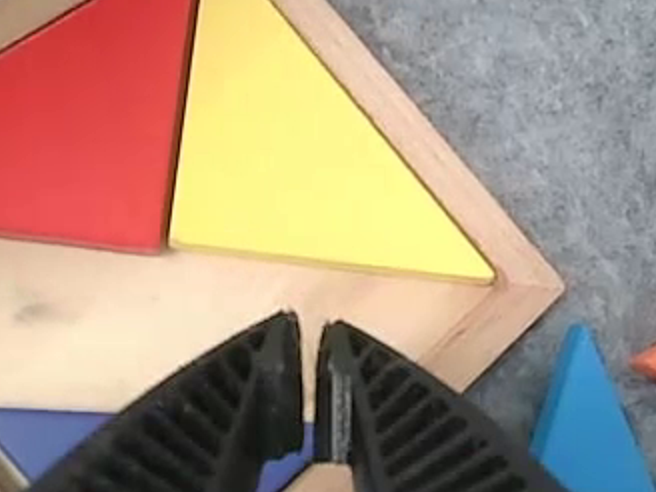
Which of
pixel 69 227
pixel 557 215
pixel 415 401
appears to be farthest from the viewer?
pixel 557 215

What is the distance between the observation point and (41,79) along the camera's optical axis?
0.583 feet

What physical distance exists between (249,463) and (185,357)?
0.07m

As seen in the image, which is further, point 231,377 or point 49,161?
point 49,161

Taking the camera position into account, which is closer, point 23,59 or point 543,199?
point 23,59

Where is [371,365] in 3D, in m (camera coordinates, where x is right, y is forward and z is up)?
(0.006, 0.126, -0.016)

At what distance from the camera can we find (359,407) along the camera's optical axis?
0.375 feet

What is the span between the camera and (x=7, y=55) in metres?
0.18

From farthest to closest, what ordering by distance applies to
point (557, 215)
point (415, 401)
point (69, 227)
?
point (557, 215) > point (69, 227) > point (415, 401)

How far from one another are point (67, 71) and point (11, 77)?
0.034ft

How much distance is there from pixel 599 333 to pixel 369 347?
94mm

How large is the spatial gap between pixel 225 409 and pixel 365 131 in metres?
0.09

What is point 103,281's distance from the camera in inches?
7.09

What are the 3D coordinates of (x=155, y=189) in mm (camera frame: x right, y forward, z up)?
(-34, 178, 11)

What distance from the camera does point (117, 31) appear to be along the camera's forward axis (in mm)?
183

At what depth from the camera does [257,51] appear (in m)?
0.19

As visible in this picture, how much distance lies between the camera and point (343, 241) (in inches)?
7.30

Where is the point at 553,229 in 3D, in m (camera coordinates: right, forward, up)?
(0.052, 0.207, 0.004)

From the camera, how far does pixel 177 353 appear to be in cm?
18.0

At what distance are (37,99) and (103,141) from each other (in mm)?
15

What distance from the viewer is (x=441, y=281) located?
193 millimetres

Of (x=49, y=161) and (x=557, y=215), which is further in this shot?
(x=557, y=215)

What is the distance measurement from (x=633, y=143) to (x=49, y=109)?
13.6 centimetres
